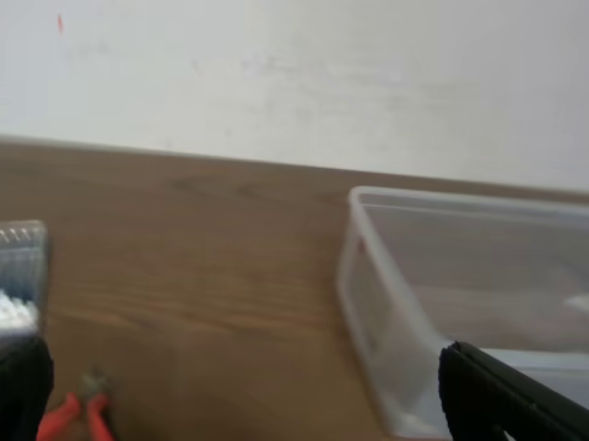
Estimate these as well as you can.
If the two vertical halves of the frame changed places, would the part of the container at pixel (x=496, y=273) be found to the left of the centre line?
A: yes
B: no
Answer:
A: yes
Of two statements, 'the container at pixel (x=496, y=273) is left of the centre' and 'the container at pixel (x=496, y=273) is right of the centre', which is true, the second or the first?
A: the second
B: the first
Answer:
A: the second
